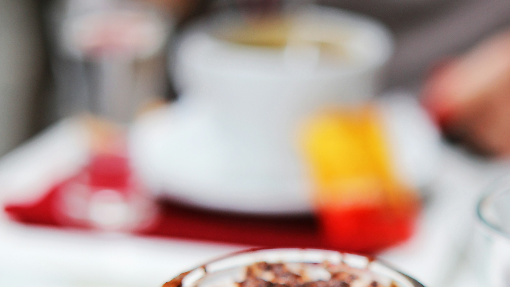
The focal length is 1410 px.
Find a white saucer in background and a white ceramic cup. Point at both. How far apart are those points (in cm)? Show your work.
White saucer in background: pixel (250, 174), depth ≈ 61.8 cm
White ceramic cup: pixel (278, 74), depth ≈ 60.4 cm
Gap in the image plane ≈ 4.4 cm
Depth gap = 61.8 − 60.4 = 1.4 cm
Total distance = √(gap in the image plane² + depth gap²) = √(4.4² + 1.4²) = 4.6 cm
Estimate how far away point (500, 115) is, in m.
0.688
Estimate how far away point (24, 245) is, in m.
0.571
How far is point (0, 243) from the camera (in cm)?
57.1
